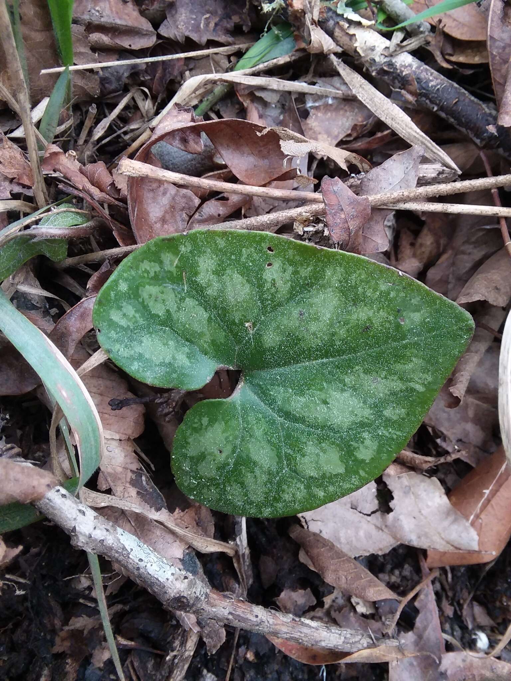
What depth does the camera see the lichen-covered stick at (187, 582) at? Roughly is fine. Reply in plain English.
As far as I can tell, the lichen-covered stick at (187, 582) is 0.13 m from the camera.
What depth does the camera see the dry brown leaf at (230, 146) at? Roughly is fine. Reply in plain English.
As far as I can tell, the dry brown leaf at (230, 146) is 0.16 m from the camera.
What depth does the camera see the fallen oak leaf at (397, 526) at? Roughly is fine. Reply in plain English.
As far as I can tell, the fallen oak leaf at (397, 526) is 0.17 m from the camera.
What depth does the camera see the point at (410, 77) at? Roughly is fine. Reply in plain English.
As far as I can tell, the point at (410, 77) is 0.18 m from the camera.
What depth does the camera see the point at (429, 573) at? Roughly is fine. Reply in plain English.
As far as I can tell, the point at (429, 573) is 0.18 m from the camera.
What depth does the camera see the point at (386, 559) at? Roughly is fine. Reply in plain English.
As far as I can tell, the point at (386, 559) is 0.18 m from the camera.
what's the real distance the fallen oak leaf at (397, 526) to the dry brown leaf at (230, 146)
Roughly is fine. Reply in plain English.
Measured point to point, the fallen oak leaf at (397, 526) and the dry brown leaf at (230, 146) are 0.12 m apart.
